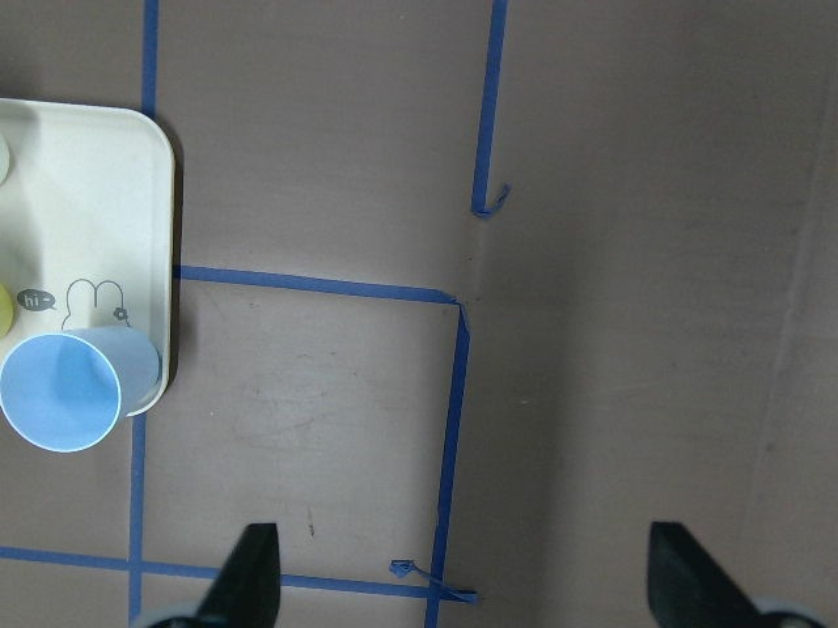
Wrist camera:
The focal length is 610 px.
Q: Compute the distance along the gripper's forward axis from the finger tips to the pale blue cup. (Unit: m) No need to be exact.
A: 0.27
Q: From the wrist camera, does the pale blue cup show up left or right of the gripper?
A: left
